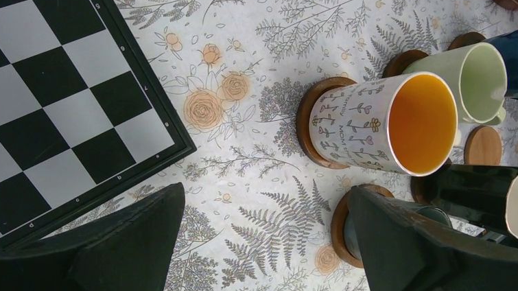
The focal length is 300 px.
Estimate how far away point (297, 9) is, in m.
0.33
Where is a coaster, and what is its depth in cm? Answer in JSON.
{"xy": [333, 82], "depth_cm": 34.1}
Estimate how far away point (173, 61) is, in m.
0.28
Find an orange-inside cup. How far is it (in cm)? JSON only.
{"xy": [422, 120], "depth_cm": 28.1}
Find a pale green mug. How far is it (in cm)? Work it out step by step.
Position in the image: (479, 101)
Opposite edges: (449, 50), (467, 122)
Apparent span = √((467 - 449)² + (122 - 50)²) = 74 px
Actual span ≈ 8.3 cm
Distance from the camera = focal length × actual span / apparent span = 300 × 8.3 / 74 = 33.6 cm
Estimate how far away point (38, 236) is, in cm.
22.9
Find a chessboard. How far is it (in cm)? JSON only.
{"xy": [83, 132], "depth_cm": 23.5}
